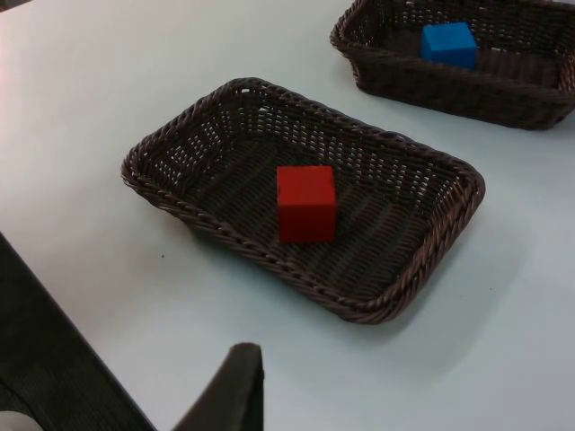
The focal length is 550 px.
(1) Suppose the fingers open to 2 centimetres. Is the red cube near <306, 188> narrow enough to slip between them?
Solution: no
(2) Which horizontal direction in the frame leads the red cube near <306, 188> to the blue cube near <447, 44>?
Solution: right
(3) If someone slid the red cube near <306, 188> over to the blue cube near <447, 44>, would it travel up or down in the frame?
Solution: up
